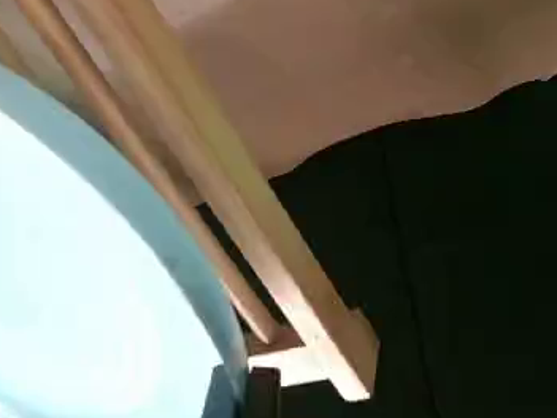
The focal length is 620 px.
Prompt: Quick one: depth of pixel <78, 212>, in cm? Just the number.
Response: 14.2

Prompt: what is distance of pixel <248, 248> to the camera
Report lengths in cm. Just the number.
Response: 18.1

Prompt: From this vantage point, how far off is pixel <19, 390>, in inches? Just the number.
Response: 8.0

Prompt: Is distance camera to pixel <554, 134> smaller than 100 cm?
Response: Yes

